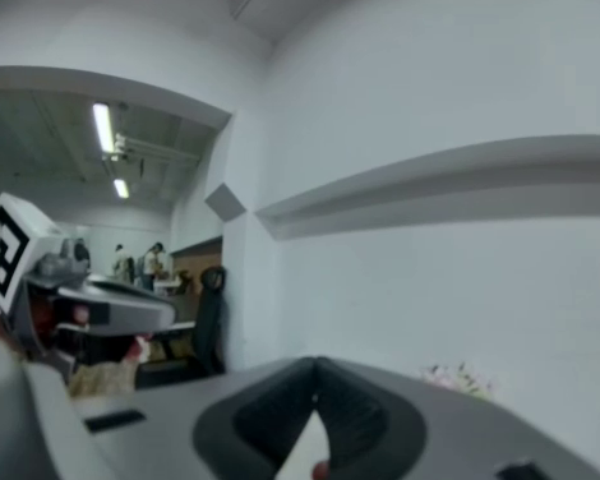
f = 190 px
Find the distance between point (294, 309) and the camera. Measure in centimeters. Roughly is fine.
95 cm.

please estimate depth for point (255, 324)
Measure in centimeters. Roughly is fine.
101 cm.

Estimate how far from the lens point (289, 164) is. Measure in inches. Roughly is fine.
34 in.

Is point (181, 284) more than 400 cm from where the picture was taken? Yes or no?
No.

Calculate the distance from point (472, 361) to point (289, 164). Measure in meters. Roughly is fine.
0.99 m.

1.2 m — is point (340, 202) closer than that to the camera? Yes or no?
Yes.

